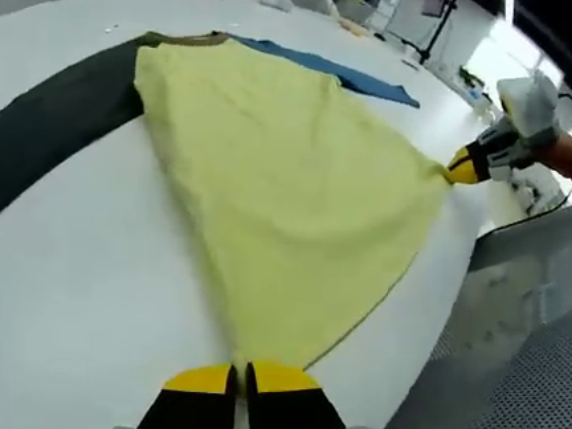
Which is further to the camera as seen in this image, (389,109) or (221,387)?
(389,109)

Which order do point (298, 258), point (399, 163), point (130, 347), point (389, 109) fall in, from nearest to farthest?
point (130, 347), point (298, 258), point (399, 163), point (389, 109)

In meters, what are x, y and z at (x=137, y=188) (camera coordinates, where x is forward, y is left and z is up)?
(0.157, 0.092, 0.018)

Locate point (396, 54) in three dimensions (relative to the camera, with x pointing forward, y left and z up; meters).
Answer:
(1.258, -0.622, 0.860)

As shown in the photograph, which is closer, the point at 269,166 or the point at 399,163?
the point at 269,166

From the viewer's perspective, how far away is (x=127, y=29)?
13.16 inches

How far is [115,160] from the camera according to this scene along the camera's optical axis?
16.4 centimetres

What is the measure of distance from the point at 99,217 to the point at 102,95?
13.8cm

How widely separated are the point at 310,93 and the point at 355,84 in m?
0.155

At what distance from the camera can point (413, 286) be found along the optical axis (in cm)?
19.5

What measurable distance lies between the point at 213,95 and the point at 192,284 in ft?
0.619

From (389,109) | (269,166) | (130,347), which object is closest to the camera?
(130,347)

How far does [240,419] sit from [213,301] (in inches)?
2.39

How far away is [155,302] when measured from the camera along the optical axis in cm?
12.0

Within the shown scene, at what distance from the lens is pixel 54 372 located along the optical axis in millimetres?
77

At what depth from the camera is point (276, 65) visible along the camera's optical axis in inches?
14.01

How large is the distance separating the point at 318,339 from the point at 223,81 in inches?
10.35

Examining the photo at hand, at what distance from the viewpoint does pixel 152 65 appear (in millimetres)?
228

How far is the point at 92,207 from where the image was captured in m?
0.136

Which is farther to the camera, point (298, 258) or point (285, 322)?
point (298, 258)

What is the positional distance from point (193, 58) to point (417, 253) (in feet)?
1.044

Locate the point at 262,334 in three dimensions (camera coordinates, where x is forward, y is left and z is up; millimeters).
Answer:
(128, 10, -58)

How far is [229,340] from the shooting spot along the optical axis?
0.123 meters
